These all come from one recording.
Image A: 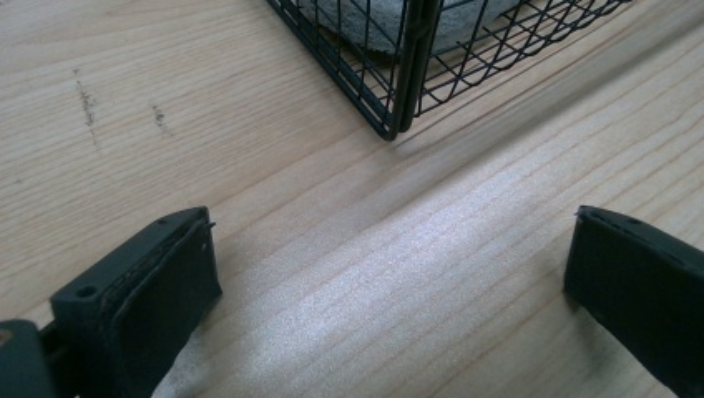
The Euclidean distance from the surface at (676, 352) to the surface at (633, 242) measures 2 centimetres.
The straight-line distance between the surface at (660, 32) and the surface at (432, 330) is 15 centimetres.
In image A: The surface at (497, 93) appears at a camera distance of 13 centimetres.
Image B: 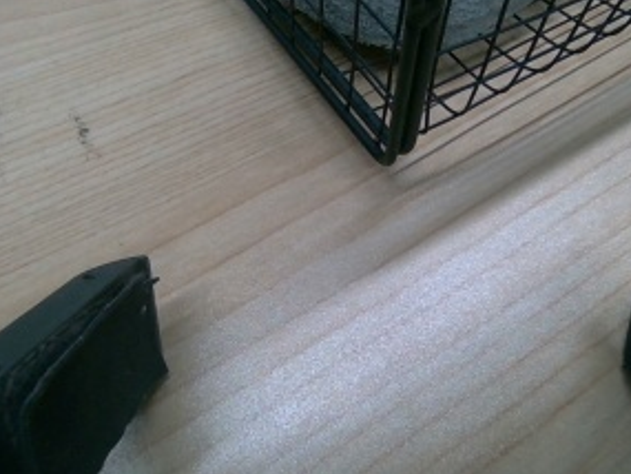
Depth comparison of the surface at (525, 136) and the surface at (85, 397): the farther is the surface at (525, 136).
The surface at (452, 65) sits 13 centimetres from the camera.
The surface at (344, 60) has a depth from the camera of 14 centimetres.
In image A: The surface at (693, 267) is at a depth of 6 centimetres.
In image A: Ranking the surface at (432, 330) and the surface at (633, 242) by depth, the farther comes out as the surface at (432, 330).
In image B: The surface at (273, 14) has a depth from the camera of 14 centimetres.
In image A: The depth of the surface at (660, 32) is 14 centimetres.
